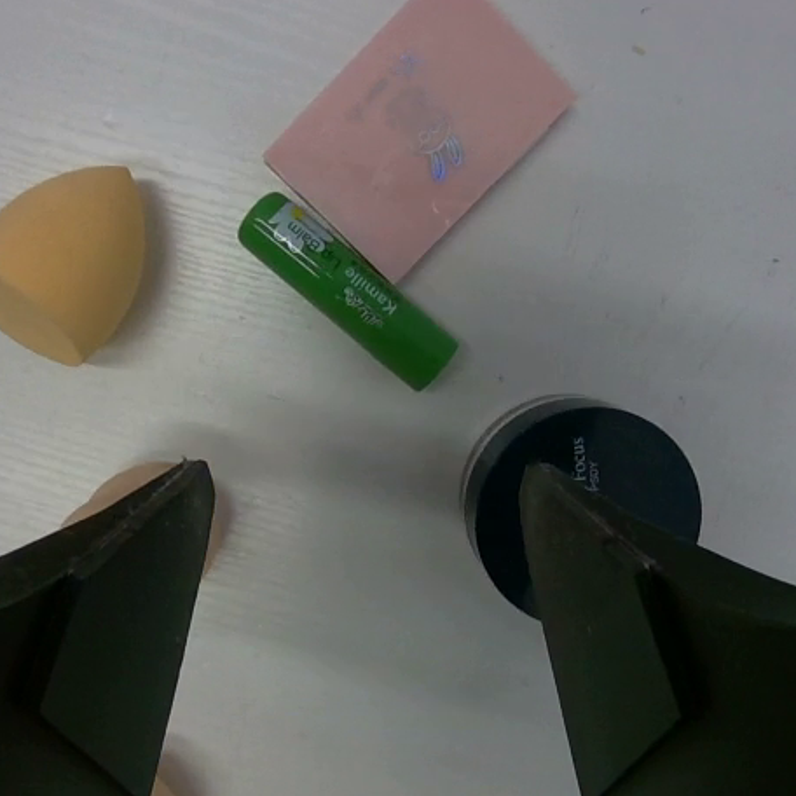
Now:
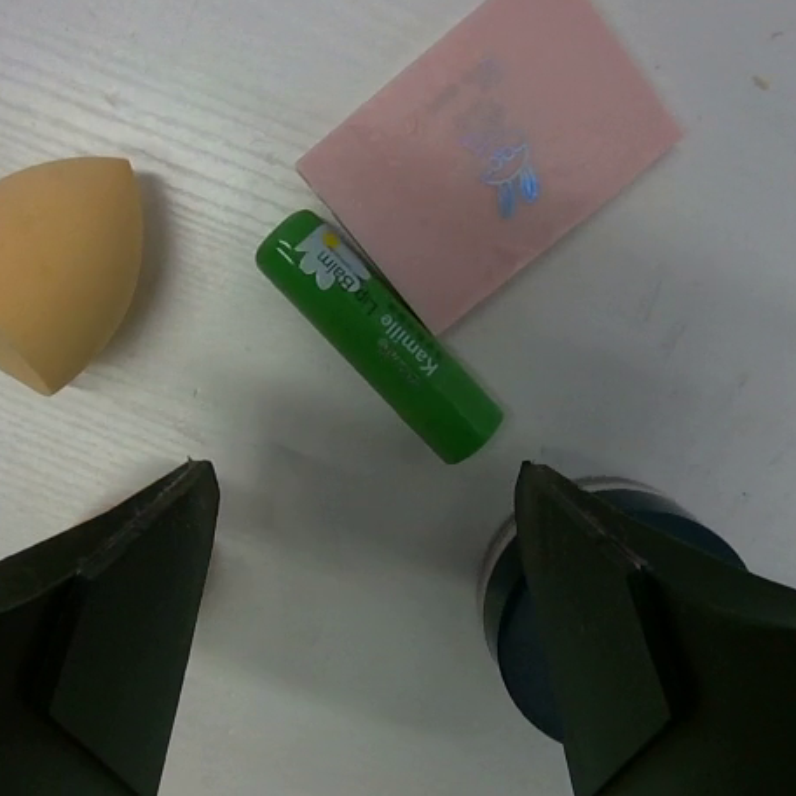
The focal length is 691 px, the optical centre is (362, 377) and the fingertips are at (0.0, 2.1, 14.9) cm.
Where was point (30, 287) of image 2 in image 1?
[60, 265]
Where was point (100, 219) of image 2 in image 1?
[110, 210]
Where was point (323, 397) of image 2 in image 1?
[304, 347]
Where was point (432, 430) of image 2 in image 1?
[398, 362]
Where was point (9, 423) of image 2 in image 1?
[46, 399]
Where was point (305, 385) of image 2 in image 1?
[288, 339]
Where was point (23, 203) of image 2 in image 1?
[49, 203]
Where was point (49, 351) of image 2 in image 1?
[78, 317]
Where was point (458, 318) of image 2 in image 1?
[410, 266]
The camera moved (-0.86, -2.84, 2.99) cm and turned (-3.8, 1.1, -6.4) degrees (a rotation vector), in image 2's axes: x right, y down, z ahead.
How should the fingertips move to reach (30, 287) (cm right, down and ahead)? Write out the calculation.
Match in image 1: (60, 265)
Lens distortion: small
With the camera's turn undone = (60, 265) rotated by (3.8, -1.1, 6.4) degrees = (57, 182)
Disparity in y = 182 - 287 = -105 px
Pixels from centre = 182 - 377 = -195 px
Depth = (focal length × move down - pixels from centre × move ahead) / disparity = (691 × (-2.84) - (-195) × 2.99) / (-105) = (-1962.44 - (-583.05)) / (-105) = -1379.39 / (-105) = 13.1 cm
Right of the camera = (x - centre x) × depth / focal length = (30 - 362) × 13.1 / 691 = -6.3 cm
Down from the camera = (y - centre y) × depth / focal length = (287 - 377) × 13.1 / 691 = -1.7 cm
Offset = (right, down, depth) - fingertips = (-6.3, -1.7, 13.1) - (0.0, 2.1, 14.9) = (-6.3, -3.8, -1.8) cm
Between the fingers? no
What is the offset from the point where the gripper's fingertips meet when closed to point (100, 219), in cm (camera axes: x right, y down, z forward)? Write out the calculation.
Match in image 1: (110, 210)
Lens distortion: small
With the camera's turn undone = (110, 210) rotated by (3.8, -1.1, 6.4) degrees = (113, 131)
Disparity in y = 131 - 219 = -88 px
Pixels from centre = 131 - 377 = -246 px
Depth = (focal length × move down - pixels from centre × move ahead) / disparity = (691 × (-2.84) - (-246) × 2.99) / (-88) = (-1962.44 - (-735.54)) / (-88) = -1226.9 / (-88) = 13.9 cm
Right of the camera = (x - centre x) × depth / focal length = (100 - 362) × 13.9 / 691 = -5.3 cm
Down from the camera = (y - centre y) × depth / focal length = (219 - 377) × 13.9 / 691 = -3.2 cm
Offset = (right, down, depth) - fingertips = (-5.3, -3.2, 13.9) - (0.0, 2.1, 14.9) = (-5.3, -5.3, -1.0) cm
Between the fingers? no
